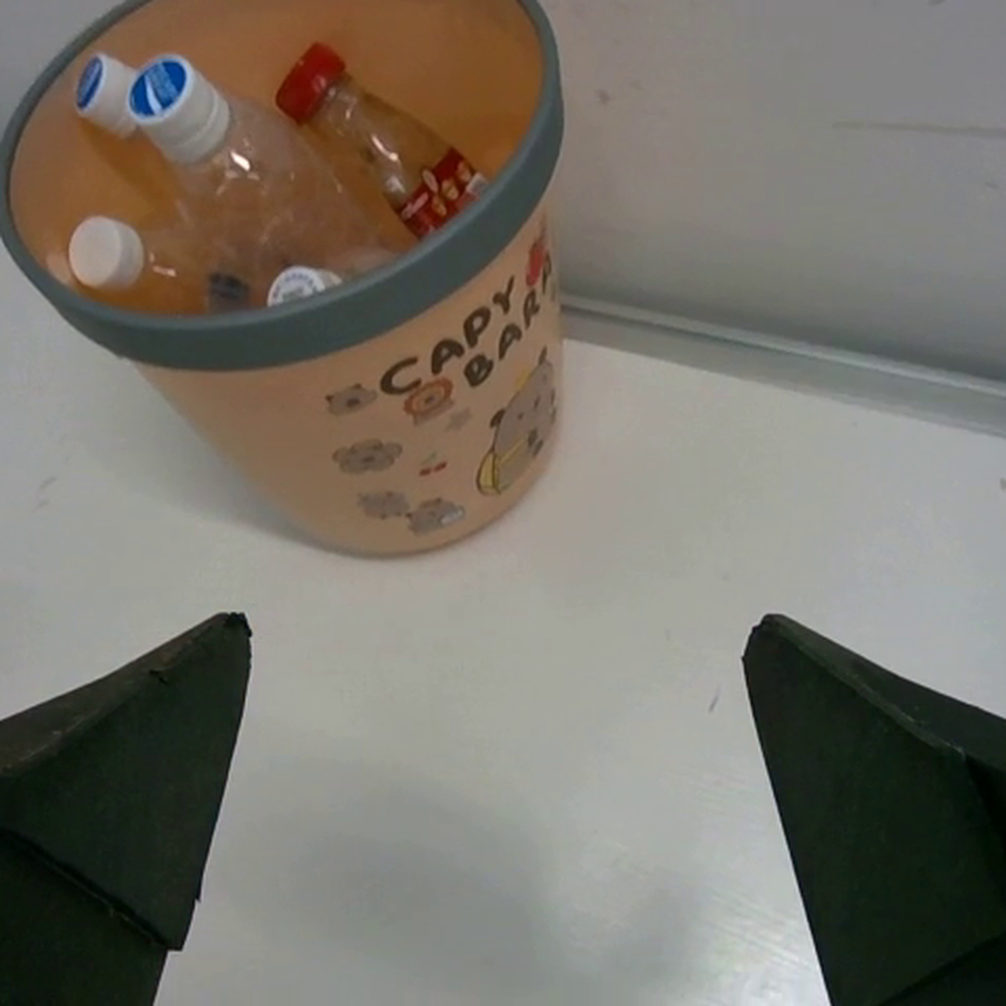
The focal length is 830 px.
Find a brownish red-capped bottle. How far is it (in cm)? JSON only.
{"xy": [428, 179], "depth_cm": 44.1}
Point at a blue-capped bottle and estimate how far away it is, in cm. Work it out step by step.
Location: (260, 189)
Edges: (205, 227), (293, 126)
Size in the image = √((293 − 205)² + (227 − 126)²) = 134 px
True size ≈ 5.7 cm
Distance = focal length × true size / size in the image = 830 × 5.7 / 134 = 35.3 cm
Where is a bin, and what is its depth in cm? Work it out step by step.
Location: (386, 403)
Edges: (28, 277), (556, 277)
Size in the image = 556 − 28 = 528 px
True size ≈ 22.2 cm
Distance = focal length × true size / size in the image = 830 × 22.2 / 528 = 34.9 cm
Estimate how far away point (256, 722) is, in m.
0.48
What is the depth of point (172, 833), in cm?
11.3
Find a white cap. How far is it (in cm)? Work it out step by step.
Location: (177, 105)
Edges: (149, 137), (209, 82)
Size in the image = √((209 − 149)² + (137 − 82)²) = 81 px
True size ≈ 3.0 cm
Distance = focal length × true size / size in the image = 830 × 3.0 / 81 = 30.7 cm
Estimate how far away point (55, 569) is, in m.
0.55
